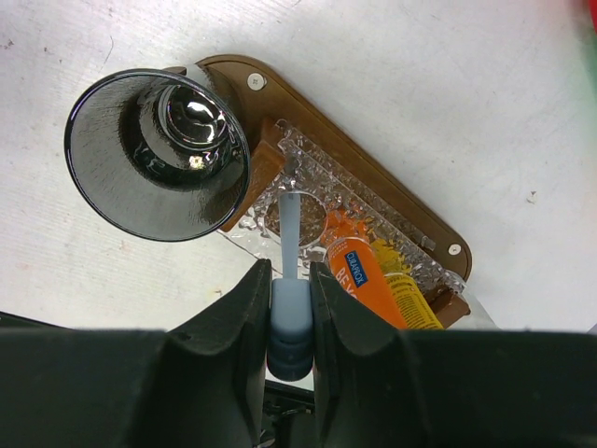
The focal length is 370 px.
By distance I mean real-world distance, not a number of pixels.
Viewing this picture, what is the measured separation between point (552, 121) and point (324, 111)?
0.19 meters

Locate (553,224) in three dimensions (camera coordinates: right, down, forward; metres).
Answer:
(0.251, 0.002, 0.354)

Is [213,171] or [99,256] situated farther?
[99,256]

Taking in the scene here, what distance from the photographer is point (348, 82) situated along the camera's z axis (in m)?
0.28

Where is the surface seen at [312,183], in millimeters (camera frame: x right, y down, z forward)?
(10, -24, 222)

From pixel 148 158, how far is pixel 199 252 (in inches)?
5.76

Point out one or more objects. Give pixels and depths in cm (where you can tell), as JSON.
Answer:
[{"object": "pale toothbrush", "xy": [289, 232]}, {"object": "dark glassy cup", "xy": [157, 154], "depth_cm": 23.3}, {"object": "orange toothpaste tube", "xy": [358, 276], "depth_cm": 21.5}, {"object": "dark wooden tray", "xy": [376, 175], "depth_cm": 29.5}]

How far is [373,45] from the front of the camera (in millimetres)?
272

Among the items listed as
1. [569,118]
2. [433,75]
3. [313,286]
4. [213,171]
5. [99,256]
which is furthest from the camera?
[99,256]

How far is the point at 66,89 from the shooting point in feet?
0.91

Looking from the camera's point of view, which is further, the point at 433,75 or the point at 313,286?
the point at 433,75

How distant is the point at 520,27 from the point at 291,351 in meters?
0.30

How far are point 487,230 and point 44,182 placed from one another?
0.41 m

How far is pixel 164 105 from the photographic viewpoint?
0.25m

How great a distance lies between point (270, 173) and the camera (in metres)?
0.21

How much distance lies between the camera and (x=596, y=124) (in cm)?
30.8

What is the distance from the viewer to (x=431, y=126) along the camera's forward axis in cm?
30.3

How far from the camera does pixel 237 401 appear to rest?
0.192 feet
